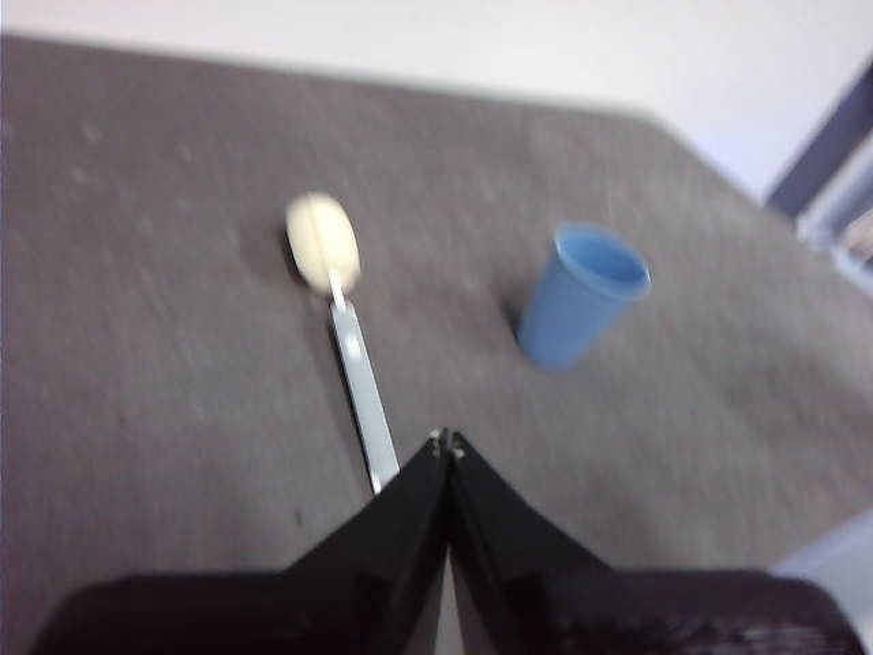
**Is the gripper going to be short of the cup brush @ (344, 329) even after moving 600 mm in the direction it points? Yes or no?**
No

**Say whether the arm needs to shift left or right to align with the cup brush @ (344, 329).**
Left

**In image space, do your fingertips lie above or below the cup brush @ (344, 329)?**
Below

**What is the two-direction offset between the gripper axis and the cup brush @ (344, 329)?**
77 mm left; 92 mm down

